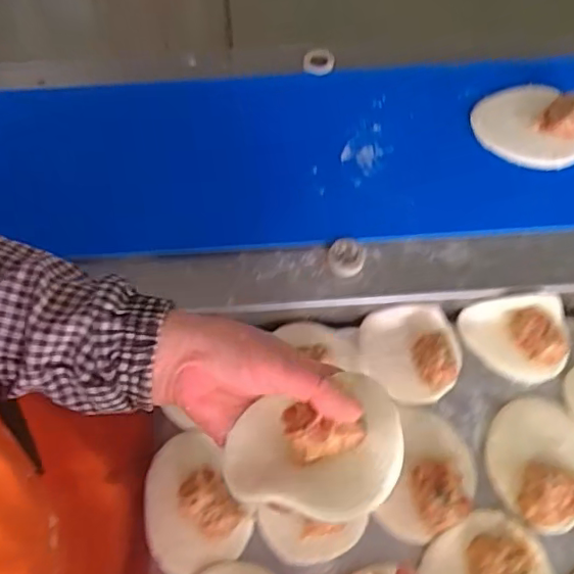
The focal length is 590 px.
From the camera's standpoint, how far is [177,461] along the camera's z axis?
0.466 m

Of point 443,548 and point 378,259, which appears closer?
point 443,548

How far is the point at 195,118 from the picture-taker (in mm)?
621

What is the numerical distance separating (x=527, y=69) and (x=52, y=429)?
1.874ft

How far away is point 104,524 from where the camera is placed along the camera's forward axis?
476 mm

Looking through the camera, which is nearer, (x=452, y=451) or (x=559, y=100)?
(x=452, y=451)

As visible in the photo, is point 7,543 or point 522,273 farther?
point 522,273

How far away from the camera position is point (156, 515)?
0.451 meters

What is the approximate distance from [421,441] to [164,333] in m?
0.248

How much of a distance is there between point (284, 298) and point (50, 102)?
12.91 inches

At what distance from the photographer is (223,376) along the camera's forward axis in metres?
0.338

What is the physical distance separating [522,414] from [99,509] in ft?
1.158

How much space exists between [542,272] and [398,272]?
4.83 inches

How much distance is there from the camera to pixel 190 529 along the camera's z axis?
0.444 meters

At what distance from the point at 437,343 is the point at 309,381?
0.646ft

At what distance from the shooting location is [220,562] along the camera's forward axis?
1.442ft

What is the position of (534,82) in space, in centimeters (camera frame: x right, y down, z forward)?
(24.8, -20.6, 59.6)

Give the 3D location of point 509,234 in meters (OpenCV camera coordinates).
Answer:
(0.195, -0.047, 0.527)

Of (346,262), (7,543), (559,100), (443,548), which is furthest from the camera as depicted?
(559,100)

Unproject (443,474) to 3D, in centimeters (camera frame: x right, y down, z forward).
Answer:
(11.6, 13.9, 44.7)

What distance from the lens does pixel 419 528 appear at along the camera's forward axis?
17.94 inches

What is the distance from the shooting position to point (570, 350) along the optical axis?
0.508 m

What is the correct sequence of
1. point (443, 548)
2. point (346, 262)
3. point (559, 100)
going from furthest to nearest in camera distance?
1. point (559, 100)
2. point (346, 262)
3. point (443, 548)
